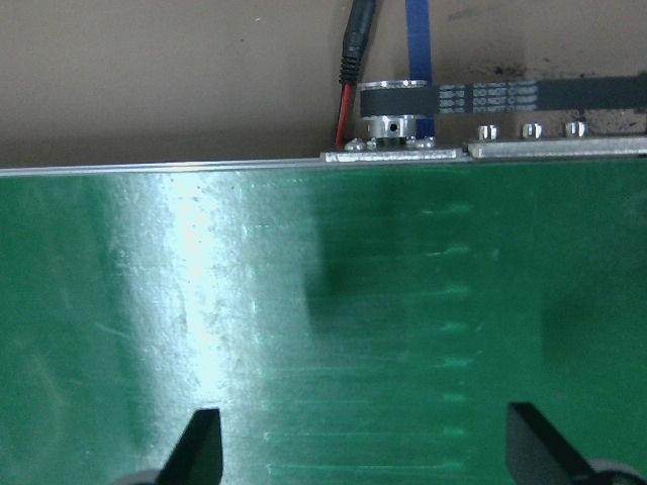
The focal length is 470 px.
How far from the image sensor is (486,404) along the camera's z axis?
178mm

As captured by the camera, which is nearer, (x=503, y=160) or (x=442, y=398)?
(x=503, y=160)

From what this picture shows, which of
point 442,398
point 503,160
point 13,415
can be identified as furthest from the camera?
point 13,415

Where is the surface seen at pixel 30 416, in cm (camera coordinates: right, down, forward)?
(-13.6, 8.1, 21.1)

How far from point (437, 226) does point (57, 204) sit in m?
0.148

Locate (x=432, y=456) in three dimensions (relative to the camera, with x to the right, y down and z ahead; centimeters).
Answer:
(4.1, 8.6, 18.6)

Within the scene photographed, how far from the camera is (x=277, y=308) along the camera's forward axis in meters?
0.182

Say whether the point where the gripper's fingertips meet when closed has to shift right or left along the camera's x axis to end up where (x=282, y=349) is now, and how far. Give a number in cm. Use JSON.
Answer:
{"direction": "left", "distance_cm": 2.9}

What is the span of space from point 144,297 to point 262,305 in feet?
0.162

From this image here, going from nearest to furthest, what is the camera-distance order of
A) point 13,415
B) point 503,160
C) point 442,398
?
point 503,160, point 442,398, point 13,415

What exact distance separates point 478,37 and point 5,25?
0.761ft

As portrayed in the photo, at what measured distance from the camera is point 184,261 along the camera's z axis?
183 millimetres

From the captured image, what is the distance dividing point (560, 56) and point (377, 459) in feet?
0.625

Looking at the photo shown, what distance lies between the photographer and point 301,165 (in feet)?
0.546

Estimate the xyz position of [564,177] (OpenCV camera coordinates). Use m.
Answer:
(0.078, -0.021, 0.154)

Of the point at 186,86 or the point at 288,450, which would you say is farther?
the point at 186,86

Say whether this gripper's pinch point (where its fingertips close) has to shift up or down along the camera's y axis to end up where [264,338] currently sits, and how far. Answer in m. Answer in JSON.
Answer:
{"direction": "up", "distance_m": 0.020}

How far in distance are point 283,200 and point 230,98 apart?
0.086m

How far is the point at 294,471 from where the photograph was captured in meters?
0.197

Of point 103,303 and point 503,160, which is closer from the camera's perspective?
point 503,160

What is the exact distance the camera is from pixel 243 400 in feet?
0.634

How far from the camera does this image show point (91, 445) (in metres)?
0.209

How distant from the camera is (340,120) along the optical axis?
0.222 meters

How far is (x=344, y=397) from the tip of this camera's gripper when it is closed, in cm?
2.7

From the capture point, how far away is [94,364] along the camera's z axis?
200 millimetres

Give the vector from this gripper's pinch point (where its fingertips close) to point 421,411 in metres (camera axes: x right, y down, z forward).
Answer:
(0.025, 0.007, 0.023)

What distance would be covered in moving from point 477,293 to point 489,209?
0.031 m
